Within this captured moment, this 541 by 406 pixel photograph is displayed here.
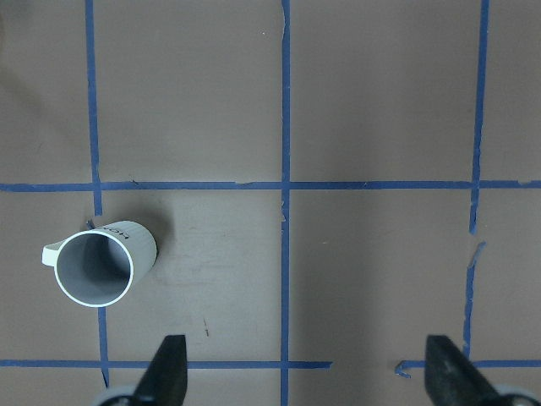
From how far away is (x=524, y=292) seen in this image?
1.675ft

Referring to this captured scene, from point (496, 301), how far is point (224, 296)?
356 millimetres

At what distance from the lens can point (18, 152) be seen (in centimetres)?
49.8

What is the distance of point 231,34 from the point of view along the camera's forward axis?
0.482m

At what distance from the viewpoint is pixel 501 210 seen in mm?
500

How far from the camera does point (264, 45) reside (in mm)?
483

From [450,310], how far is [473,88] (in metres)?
0.285

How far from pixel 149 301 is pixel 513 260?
47.8 cm

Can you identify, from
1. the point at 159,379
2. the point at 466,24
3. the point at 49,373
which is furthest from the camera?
the point at 49,373

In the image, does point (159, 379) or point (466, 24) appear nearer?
point (159, 379)

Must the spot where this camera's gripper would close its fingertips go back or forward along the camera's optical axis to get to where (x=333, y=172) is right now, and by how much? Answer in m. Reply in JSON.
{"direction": "forward", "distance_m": 0.337}

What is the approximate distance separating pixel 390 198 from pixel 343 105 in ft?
0.432

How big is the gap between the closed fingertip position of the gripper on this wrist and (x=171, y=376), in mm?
58

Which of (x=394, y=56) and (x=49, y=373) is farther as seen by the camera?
(x=49, y=373)

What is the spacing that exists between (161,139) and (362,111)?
254 mm

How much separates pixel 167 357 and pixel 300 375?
0.441 metres

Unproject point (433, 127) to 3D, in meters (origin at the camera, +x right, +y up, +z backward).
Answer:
(0.201, 0.097, -0.491)

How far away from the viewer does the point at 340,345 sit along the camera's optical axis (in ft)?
1.705

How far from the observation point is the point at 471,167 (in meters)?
0.496

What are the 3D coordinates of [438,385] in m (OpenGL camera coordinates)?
(0.057, -0.062, -0.134)

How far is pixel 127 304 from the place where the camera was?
51.7 cm

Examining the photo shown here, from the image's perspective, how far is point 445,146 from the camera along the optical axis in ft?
1.619

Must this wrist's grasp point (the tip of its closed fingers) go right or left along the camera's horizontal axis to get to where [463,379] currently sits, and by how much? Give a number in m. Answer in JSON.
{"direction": "right", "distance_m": 0.045}

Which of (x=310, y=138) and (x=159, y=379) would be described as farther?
(x=310, y=138)

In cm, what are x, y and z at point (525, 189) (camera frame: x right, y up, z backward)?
(32.1, 1.9, -49.8)

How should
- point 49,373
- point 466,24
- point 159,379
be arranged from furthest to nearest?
point 49,373
point 466,24
point 159,379

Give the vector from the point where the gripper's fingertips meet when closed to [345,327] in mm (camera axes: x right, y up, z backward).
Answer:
(83, -105, -357)
